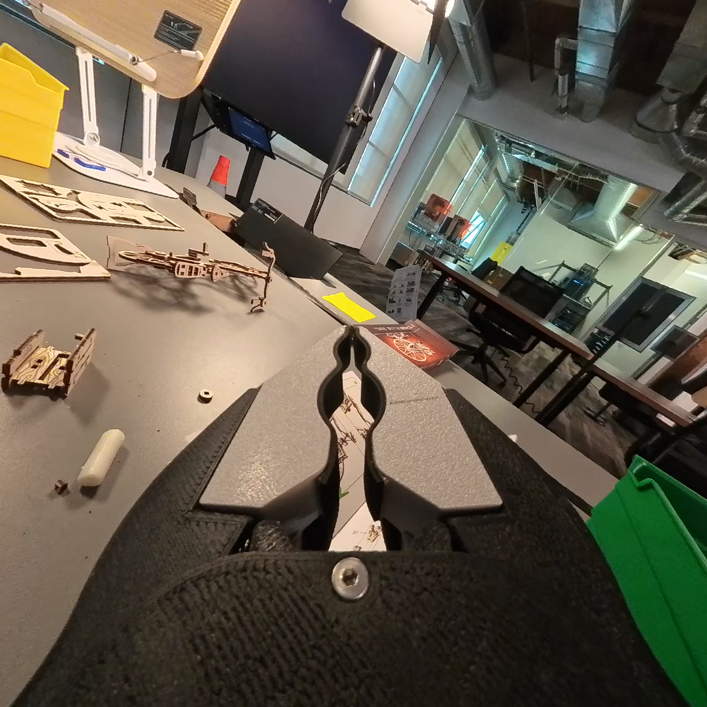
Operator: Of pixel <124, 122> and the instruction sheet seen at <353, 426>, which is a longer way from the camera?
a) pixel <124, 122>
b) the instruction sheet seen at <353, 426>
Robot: a) pixel <124, 122>
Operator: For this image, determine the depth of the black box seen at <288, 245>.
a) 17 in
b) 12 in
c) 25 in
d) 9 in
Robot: c) 25 in
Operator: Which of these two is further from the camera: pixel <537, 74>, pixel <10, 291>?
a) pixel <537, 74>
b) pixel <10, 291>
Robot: a) pixel <537, 74>
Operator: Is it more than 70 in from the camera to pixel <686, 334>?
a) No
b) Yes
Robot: b) Yes
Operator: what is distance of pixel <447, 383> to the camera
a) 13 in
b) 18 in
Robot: b) 18 in
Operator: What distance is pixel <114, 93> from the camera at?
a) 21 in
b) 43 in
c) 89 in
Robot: c) 89 in
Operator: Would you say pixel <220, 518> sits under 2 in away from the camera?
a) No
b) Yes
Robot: a) No
